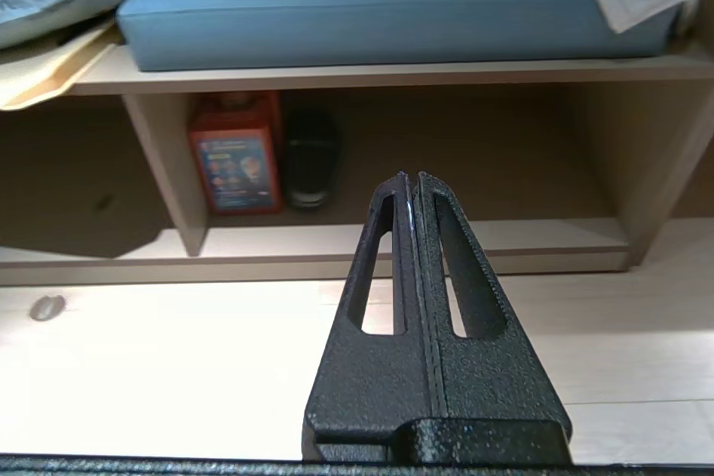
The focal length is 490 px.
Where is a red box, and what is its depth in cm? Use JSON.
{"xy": [231, 141], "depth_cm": 83.7}
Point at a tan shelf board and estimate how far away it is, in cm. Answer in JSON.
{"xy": [114, 78], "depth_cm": 64.0}
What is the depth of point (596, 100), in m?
0.996
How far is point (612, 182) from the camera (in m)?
0.933
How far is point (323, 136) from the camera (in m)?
1.008
